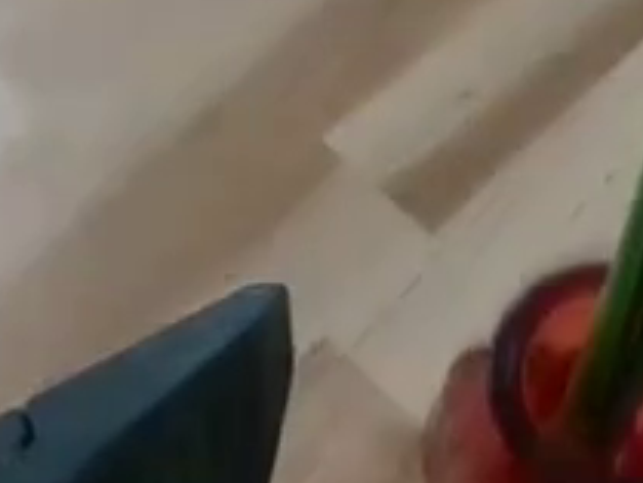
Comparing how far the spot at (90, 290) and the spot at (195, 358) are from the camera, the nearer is the spot at (195, 358).
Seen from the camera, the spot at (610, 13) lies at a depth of 30 centimeters.
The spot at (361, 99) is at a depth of 30 centimeters.
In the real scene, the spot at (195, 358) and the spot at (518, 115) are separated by 22 centimeters, point to point.
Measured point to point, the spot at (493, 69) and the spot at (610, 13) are 4 centimeters apart.
